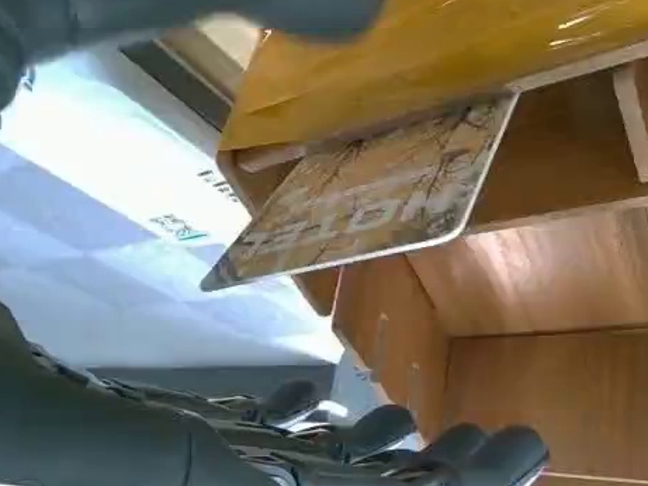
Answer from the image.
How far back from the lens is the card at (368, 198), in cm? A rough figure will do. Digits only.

11

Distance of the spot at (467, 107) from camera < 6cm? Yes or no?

No.

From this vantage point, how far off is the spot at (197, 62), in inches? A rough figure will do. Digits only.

9

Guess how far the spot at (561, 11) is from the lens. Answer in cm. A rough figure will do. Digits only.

11

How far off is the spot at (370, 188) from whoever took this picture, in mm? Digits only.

114

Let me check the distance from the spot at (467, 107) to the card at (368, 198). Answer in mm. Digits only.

31

